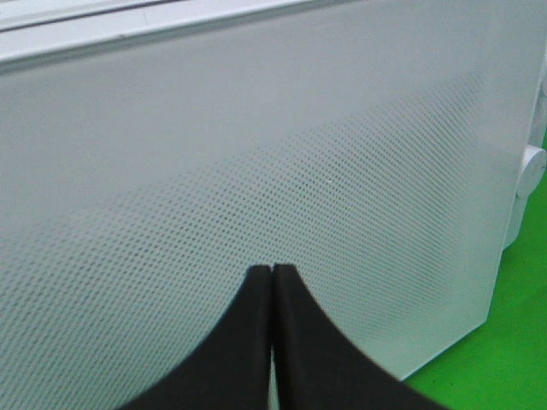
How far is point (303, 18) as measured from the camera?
15.6 centimetres

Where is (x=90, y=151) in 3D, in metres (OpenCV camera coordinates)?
(-0.059, -0.011, 0.137)

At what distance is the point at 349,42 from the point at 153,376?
0.521ft

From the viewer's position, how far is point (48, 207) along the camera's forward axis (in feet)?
0.449

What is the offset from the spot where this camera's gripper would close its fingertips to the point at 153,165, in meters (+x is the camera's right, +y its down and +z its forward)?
(-0.042, -0.039, 0.028)

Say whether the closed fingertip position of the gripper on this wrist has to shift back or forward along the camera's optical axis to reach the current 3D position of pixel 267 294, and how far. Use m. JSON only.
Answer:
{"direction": "back", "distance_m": 0.023}

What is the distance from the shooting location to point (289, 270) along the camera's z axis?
112 mm

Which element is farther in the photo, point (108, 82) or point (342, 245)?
point (342, 245)

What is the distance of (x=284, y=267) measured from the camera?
0.115m

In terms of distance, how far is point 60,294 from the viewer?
14.8 cm

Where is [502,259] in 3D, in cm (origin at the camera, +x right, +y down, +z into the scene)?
(19.2, 6.1, 35.5)

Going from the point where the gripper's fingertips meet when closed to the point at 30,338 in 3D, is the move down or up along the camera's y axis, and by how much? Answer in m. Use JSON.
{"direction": "down", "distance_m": 0.021}

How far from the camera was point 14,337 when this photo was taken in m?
0.145

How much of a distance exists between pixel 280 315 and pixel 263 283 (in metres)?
0.014

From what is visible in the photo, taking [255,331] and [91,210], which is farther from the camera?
[91,210]

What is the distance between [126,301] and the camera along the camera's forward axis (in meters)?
0.161

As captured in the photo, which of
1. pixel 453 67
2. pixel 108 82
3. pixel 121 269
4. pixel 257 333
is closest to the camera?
pixel 257 333

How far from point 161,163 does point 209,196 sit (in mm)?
23

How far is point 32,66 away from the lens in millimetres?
123

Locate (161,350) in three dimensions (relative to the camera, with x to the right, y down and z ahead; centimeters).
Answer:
(-4.6, 6.8, 17.5)

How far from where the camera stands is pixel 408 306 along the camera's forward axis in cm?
25.1

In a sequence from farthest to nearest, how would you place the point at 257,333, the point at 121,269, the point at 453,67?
the point at 453,67, the point at 121,269, the point at 257,333

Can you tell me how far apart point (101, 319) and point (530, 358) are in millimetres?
276

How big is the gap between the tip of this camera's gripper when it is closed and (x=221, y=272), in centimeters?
6.0

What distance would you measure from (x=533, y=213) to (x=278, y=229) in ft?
1.041

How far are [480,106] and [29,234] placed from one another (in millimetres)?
210

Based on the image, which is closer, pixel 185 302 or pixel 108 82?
pixel 108 82
